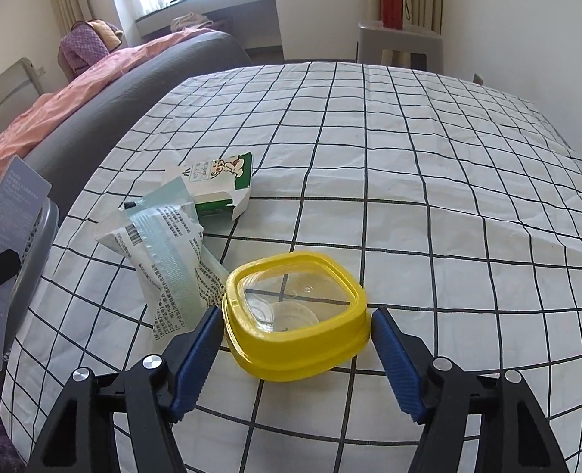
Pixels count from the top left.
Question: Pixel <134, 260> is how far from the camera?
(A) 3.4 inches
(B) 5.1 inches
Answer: (B) 5.1 inches

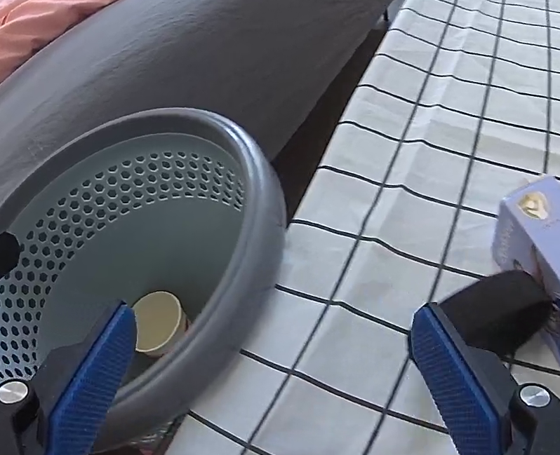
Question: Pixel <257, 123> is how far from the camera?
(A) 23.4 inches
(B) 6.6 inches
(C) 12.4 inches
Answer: (A) 23.4 inches

